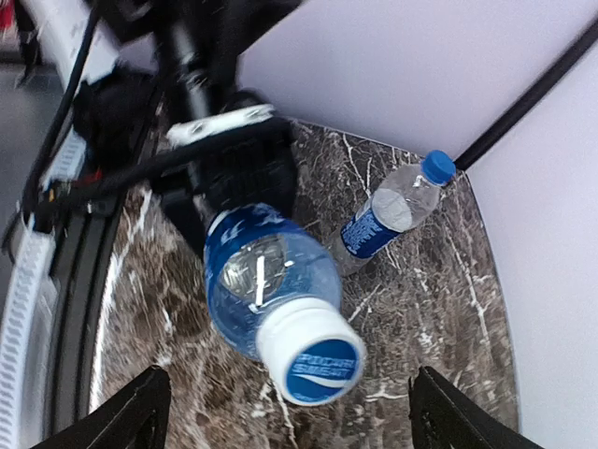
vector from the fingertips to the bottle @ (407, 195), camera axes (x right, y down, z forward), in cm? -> (11.7, -8.1, 21.1)
